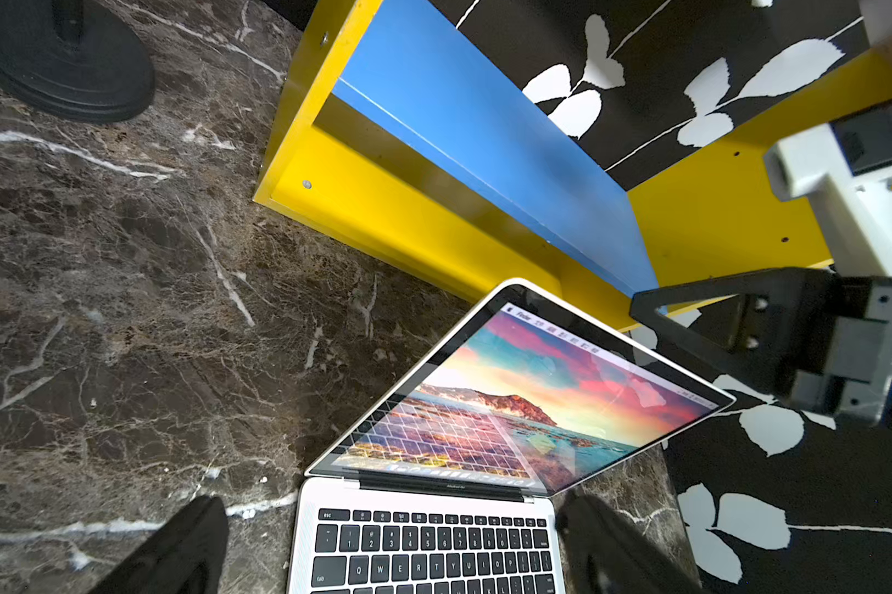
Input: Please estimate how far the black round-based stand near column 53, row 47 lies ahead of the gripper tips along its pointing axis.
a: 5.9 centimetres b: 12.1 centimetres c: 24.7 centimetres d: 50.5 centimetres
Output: c
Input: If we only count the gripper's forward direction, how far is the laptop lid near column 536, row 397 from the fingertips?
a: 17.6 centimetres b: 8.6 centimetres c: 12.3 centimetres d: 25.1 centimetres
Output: c
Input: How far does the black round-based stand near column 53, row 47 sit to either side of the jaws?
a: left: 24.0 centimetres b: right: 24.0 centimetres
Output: a
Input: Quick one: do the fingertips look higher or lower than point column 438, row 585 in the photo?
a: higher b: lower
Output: a
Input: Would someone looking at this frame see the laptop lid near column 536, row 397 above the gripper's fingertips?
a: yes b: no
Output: a
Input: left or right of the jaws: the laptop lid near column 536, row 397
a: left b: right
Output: b
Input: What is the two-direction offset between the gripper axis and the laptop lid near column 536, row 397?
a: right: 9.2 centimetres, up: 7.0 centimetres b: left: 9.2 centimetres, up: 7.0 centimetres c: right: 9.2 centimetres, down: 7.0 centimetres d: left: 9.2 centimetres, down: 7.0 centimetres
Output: c
